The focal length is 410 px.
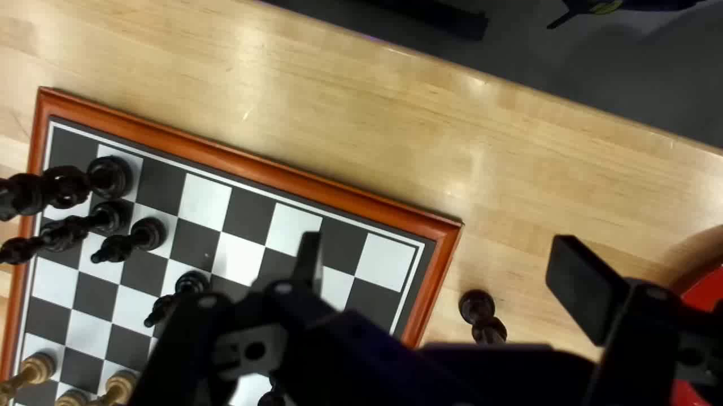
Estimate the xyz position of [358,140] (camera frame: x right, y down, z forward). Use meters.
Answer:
(-0.004, -0.051, 0.334)

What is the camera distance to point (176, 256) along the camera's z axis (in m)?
0.360

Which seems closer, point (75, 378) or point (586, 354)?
point (586, 354)

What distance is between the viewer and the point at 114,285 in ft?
1.217

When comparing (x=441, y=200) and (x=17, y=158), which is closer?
(x=441, y=200)

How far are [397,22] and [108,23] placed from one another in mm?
1003

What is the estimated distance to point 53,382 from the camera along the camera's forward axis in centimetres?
39.4

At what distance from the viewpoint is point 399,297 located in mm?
347

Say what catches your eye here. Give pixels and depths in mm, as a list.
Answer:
- chess board (237, 260): 355 mm

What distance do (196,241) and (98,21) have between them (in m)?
0.195

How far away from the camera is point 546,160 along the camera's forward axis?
12.74 inches

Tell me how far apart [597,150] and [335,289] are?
0.235m

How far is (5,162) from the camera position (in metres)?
0.374

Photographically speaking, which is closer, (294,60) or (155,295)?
(294,60)

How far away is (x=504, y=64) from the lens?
48.24 inches

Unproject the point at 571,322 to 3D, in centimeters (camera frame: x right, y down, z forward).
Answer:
(17.7, 10.1, 35.2)

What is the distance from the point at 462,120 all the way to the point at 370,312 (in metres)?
0.175

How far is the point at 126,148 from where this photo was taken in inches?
13.69
